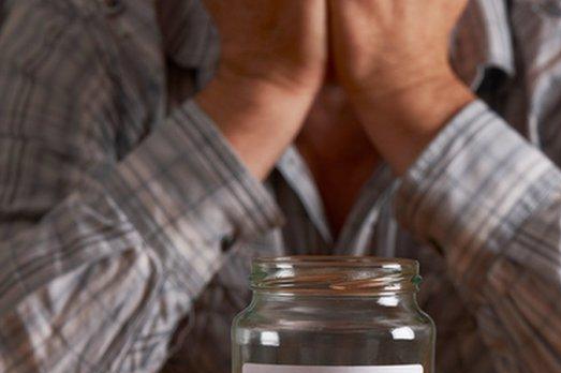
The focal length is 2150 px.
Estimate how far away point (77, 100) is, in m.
1.379
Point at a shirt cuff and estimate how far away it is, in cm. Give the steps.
Position in the image: (475, 190)
Edge pixels: (439, 250), (514, 130)
Apparent span = sqrt((514 - 439)^2 + (250 - 130)^2) = 142 px
Physical span ≈ 8.3 cm
Distance from the camera = focal length * physical span / apparent span = 2150 * 8.3 / 142 = 125.7 cm
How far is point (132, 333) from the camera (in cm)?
125.5
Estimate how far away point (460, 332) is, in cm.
139.1
